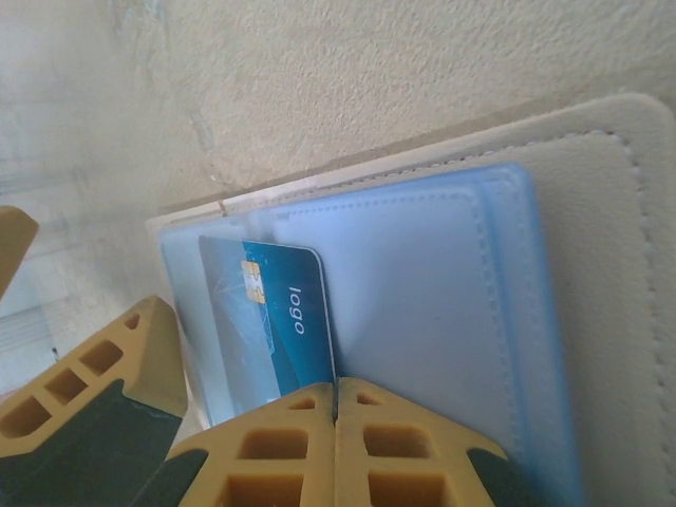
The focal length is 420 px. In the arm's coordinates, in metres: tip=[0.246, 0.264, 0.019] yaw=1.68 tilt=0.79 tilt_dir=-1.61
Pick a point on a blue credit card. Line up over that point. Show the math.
Blue credit card: at (266, 287)
Spot straight below the gripper: (363, 384)
Gap right in the image ~ -0.029 m
Gap up in the image ~ 0.017 m
Image right, in the arm's axes = (cos(yaw), sin(yaw)) = (cos(1.68), sin(1.68)) = (-0.109, 0.994)
Image up, in the arm's axes = (-sin(yaw), cos(yaw)) = (-0.994, -0.109)
Move = gap right * image right + gap up * image up = -0.029 * (-0.109, 0.994) + 0.017 * (-0.994, -0.109) = (-0.014, -0.031) m
New position = tip + move = (0.246, 0.264) + (-0.014, -0.031) = (0.232, 0.233) m
Distance to move = sqrt((-0.014)**2 + (-0.031)**2) = 0.034 m
Lined up before the move (within 0.02 m)? 0.034 >= 0.02, so no
